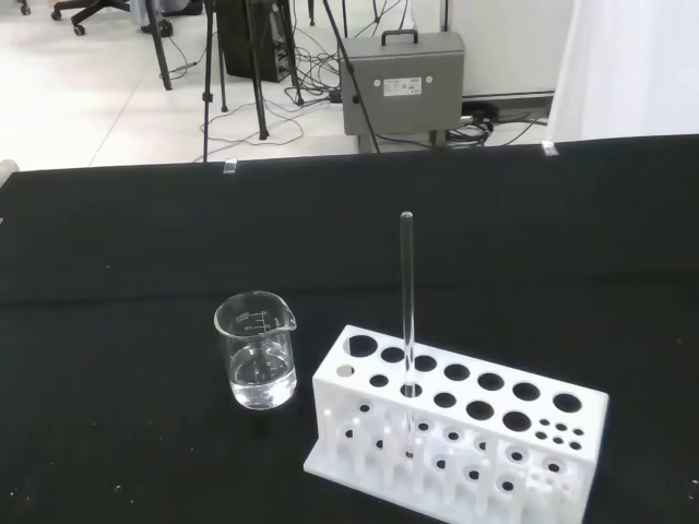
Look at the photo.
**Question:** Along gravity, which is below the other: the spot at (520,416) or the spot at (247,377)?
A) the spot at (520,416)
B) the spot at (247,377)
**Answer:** B

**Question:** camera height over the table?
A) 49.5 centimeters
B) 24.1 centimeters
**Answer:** A

